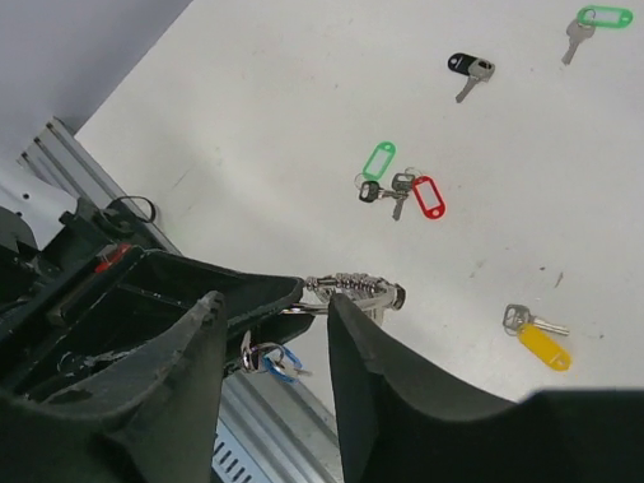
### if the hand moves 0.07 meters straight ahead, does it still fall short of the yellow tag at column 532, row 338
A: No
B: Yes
B

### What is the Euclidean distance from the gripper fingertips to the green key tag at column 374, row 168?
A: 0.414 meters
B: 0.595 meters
A

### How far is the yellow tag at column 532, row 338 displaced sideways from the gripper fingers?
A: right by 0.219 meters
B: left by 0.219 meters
A

